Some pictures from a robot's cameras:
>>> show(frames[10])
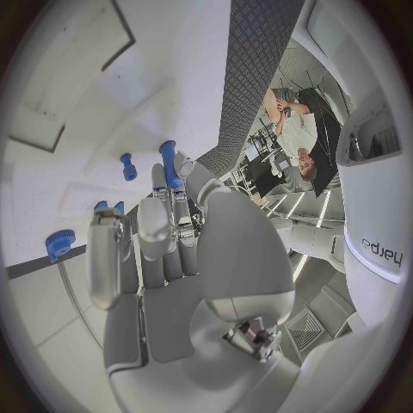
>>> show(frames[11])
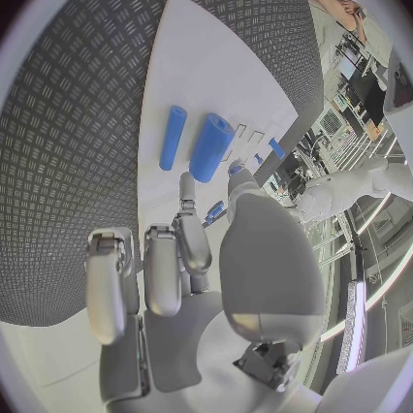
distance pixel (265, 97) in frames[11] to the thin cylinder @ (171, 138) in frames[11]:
5.9 in
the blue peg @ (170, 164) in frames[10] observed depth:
4.7 in
